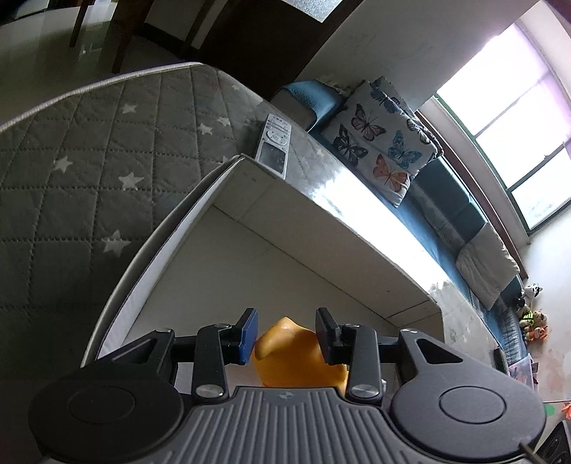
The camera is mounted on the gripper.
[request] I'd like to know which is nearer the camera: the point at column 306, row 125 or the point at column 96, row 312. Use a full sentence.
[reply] Between the point at column 306, row 125 and the point at column 96, row 312, the one closer to the camera is the point at column 96, row 312.
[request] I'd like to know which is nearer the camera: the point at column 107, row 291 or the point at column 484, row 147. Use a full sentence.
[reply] Between the point at column 107, row 291 and the point at column 484, row 147, the one closer to the camera is the point at column 107, row 291.
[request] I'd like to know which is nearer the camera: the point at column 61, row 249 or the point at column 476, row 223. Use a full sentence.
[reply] Between the point at column 61, row 249 and the point at column 476, row 223, the one closer to the camera is the point at column 61, row 249.
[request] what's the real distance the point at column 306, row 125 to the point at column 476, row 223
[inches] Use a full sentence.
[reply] Measured in 3D, the distance from the point at column 306, row 125 to the point at column 476, row 223 is 58.9 inches.
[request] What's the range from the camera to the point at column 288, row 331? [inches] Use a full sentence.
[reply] Looking through the camera, the point at column 288, row 331 is about 5.7 inches away.
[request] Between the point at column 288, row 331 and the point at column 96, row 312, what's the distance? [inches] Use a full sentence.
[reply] The estimated distance from the point at column 96, row 312 to the point at column 288, row 331 is 5.2 inches.
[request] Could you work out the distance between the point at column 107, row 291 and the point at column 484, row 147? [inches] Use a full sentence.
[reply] The distance from the point at column 107, row 291 to the point at column 484, row 147 is 115.4 inches.
